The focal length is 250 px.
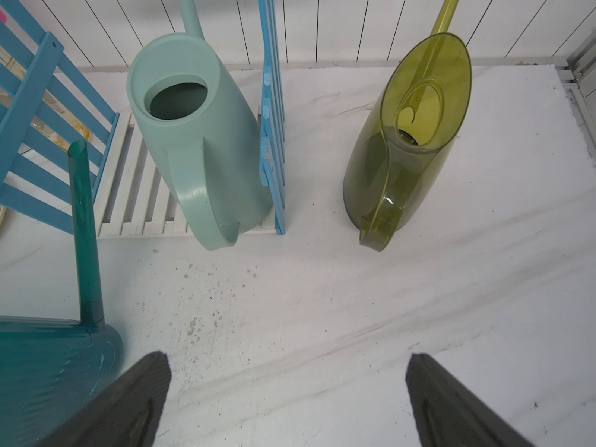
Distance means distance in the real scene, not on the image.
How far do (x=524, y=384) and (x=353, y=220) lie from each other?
246mm

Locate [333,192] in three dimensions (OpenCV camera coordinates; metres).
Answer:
(0.051, -0.043, 0.372)

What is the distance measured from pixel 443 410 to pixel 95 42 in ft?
2.348

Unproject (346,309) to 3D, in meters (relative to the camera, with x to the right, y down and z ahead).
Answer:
(0.060, 0.100, 0.312)

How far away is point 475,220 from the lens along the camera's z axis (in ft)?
1.139

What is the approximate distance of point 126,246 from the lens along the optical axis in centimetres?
35.6

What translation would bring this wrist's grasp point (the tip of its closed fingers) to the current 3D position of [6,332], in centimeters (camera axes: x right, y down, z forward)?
(-19.4, 1.8, 6.7)

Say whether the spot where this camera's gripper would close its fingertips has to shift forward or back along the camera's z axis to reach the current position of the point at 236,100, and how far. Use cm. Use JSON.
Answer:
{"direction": "forward", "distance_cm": 13.1}

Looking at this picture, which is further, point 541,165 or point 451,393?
point 541,165

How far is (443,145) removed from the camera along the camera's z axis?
0.233m

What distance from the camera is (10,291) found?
0.340 m

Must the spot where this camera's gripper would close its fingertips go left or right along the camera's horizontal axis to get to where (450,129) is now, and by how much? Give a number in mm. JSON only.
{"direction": "right", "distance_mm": 144}

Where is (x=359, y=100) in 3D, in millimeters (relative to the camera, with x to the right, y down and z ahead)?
(104, -196, 433)

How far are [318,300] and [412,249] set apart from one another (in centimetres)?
14.0

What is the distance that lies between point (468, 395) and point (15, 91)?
446 mm

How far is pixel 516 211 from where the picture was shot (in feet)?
1.146

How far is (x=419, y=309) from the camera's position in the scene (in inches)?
12.16

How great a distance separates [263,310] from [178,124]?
8.62 inches

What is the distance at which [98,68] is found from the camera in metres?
0.523

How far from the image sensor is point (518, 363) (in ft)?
0.934

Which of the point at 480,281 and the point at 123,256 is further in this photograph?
the point at 123,256

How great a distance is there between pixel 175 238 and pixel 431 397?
355 mm

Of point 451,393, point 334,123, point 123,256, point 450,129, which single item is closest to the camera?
point 451,393

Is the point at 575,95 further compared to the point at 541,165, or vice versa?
the point at 575,95

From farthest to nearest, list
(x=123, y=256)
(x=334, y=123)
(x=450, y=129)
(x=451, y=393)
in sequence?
(x=334, y=123), (x=123, y=256), (x=450, y=129), (x=451, y=393)

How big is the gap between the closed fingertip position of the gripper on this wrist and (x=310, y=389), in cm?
22.5

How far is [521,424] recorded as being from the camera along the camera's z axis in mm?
265
